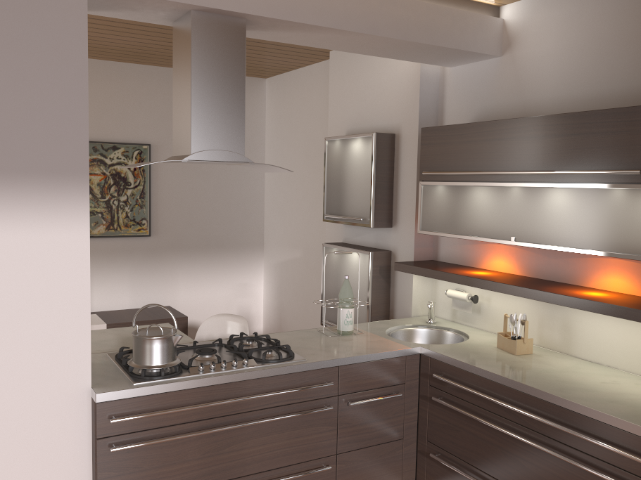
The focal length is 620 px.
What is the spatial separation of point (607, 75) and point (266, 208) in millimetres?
3625

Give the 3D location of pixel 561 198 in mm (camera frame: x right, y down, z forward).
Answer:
(1049, -181, 2730)

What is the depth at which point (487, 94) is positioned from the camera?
3492 mm

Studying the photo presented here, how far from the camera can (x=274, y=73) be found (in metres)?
5.60

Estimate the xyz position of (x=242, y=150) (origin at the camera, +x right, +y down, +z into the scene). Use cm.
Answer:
(-35, -40, 275)

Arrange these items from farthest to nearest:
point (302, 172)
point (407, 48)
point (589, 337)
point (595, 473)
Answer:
point (302, 172) → point (407, 48) → point (589, 337) → point (595, 473)

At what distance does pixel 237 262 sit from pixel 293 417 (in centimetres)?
323

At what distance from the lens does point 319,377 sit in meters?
2.88

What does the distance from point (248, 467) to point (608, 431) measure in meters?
1.46

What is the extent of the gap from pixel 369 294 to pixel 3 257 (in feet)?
7.52

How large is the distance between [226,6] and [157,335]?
4.58 ft

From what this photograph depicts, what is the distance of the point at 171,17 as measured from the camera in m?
2.70

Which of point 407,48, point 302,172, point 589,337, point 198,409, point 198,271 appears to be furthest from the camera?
point 198,271

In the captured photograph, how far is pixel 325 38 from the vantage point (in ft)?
9.99

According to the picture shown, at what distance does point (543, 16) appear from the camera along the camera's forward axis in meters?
3.15

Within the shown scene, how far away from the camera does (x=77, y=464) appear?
7.98 feet

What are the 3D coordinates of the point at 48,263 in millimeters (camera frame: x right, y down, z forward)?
(-1012, 89, 2314)

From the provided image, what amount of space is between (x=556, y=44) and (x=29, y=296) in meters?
2.65

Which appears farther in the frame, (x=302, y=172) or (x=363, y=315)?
(x=302, y=172)

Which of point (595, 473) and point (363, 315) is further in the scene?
point (363, 315)

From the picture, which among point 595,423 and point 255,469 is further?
point 255,469

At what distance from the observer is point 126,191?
5.30 metres

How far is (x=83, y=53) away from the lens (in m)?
2.31
